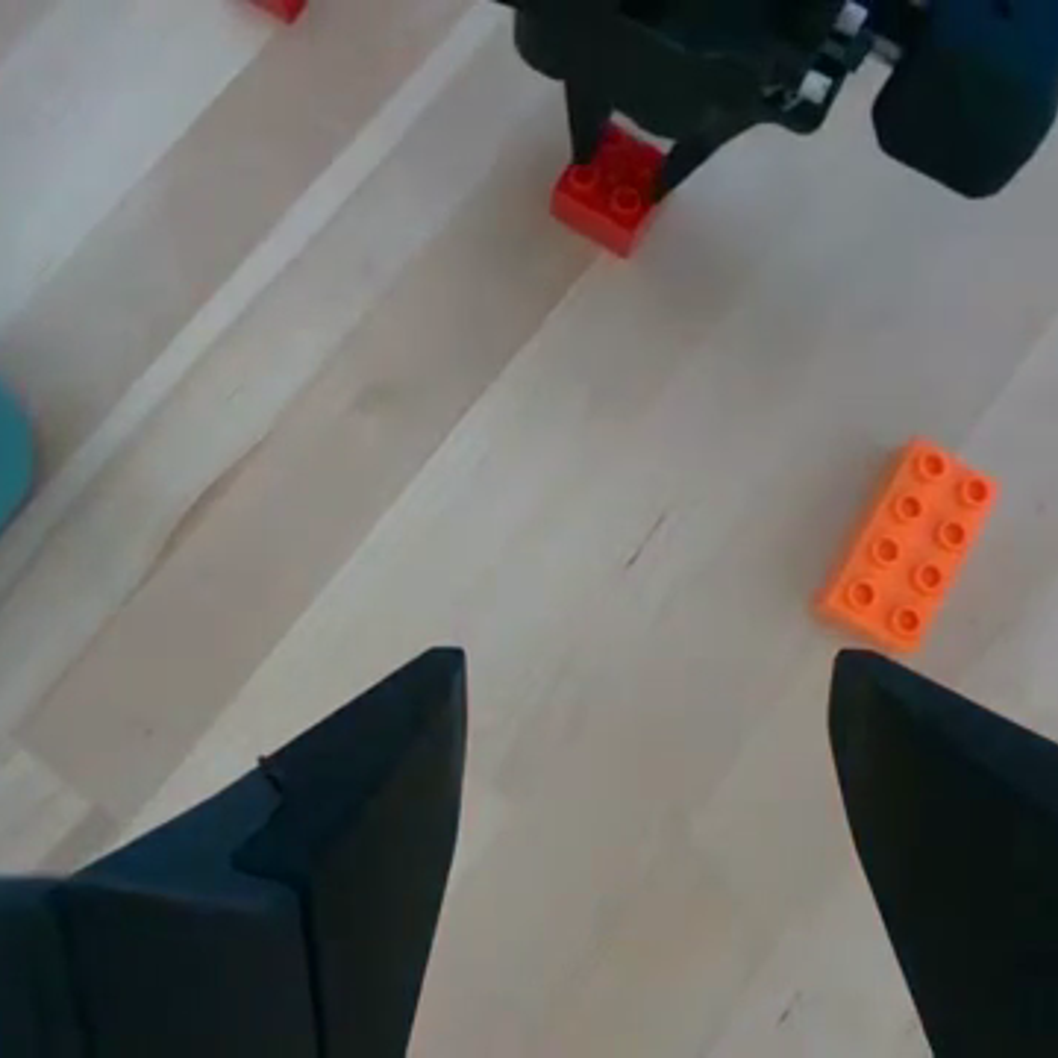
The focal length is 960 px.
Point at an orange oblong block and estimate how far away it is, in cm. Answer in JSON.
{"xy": [912, 542], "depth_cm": 30.5}
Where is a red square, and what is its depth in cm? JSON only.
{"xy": [606, 189], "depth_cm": 32.1}
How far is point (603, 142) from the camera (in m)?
0.320
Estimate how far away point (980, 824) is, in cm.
7.4
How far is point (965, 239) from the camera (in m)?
0.341
